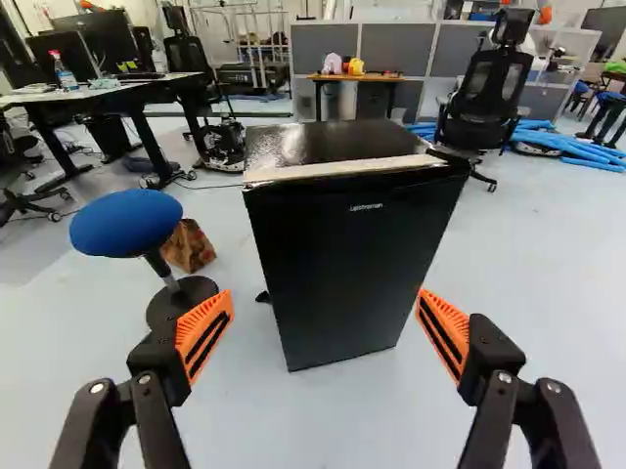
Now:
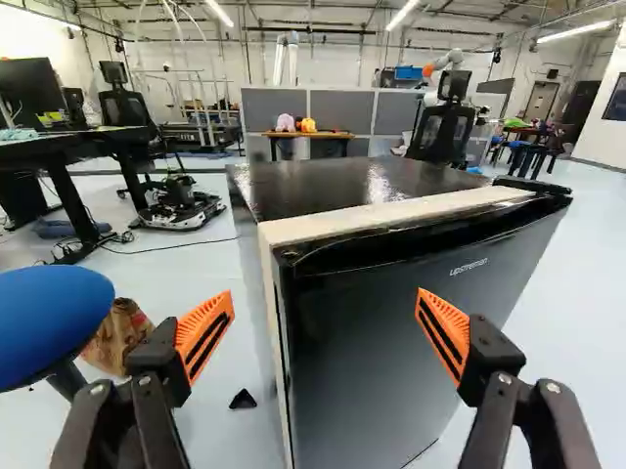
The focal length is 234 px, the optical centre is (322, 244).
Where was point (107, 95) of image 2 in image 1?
[170, 41]
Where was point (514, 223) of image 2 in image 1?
[402, 182]
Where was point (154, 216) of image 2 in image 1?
[211, 158]
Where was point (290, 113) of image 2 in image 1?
[338, 53]
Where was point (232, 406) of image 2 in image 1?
[257, 300]
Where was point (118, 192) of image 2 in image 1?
[184, 135]
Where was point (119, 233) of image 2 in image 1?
[186, 171]
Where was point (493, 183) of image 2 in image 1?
[426, 151]
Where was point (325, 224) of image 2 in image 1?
[276, 174]
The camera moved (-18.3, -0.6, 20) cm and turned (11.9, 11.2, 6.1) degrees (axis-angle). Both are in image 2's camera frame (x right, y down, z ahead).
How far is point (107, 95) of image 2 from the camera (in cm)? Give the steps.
Same point in image 1: (170, 41)
Lens distortion: too large to triangulate
Depth ≈ 170.5 cm
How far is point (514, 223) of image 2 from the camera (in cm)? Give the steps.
Same point in image 1: (402, 182)
Lens distortion: small
With the camera's turn undone = (402, 182) rotated by (-11.9, -11.2, -6.1) degrees = (348, 228)
Shift in x = 348 - 514 = -166 px
Pixels from centre = 348 - 322 = 26 px
Depth = (focal length * move right - pixels from centre * move ahead) / shift = (234 * (-18.3) - 26 * 20) / (-166) = (-4282.2 - 520) / (-166) = -4802.2 / (-166) = 28.9 cm
